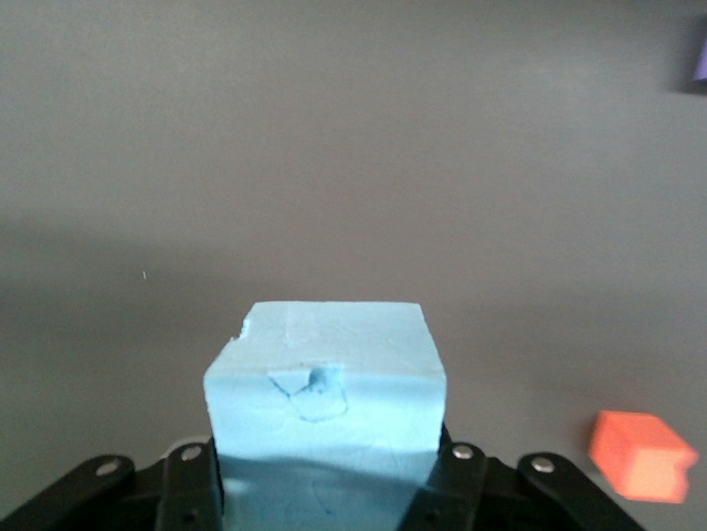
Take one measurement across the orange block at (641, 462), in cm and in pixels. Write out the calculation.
Actual span ~ 9.3 cm
Edge pixels: (633, 499), (652, 415)
Apparent span = sqrt((652 - 633)**2 + (499 - 415)**2) = 86 px
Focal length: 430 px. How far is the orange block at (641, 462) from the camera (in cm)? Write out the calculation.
Distance from the camera = focal length * actual span / apparent span = 430 * 9.3 / 86 = 46.5 cm
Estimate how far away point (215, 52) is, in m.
0.393
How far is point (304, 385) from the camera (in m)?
0.115
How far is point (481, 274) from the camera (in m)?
0.445
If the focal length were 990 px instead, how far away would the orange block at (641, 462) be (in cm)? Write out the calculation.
Distance from the camera = focal length * actual span / apparent span = 990 * 9.3 / 86 = 107.1 cm
